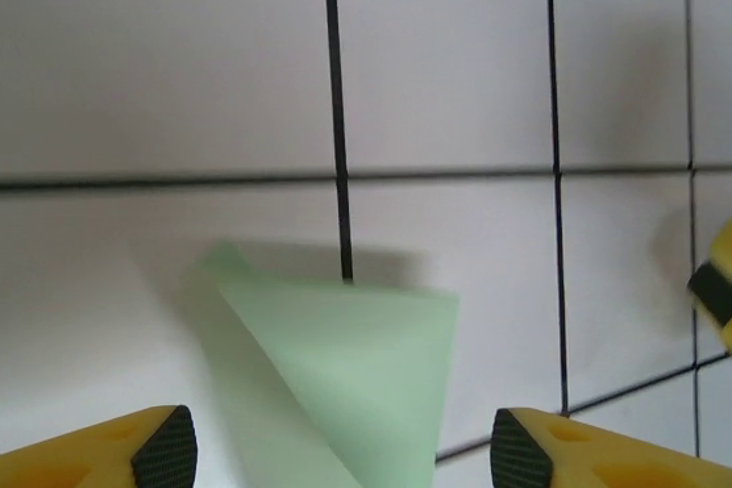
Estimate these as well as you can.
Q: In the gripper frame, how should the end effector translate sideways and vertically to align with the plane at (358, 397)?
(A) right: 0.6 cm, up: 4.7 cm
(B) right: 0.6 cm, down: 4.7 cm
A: B
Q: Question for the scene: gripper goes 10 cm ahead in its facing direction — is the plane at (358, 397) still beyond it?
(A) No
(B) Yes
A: A
